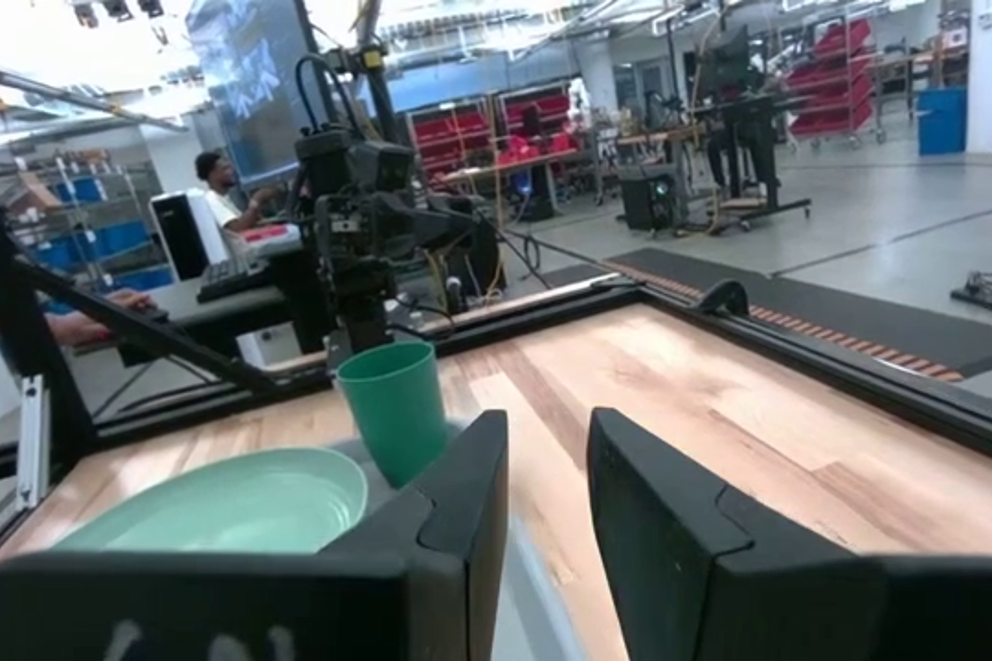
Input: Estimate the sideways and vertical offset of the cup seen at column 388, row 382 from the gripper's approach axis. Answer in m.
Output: The sideways and vertical offset from the gripper's axis to the cup seen at column 388, row 382 is 0.089 m to the left and 0.137 m down.
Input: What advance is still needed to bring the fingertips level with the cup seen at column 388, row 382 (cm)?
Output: About 31.3 cm along the axis.
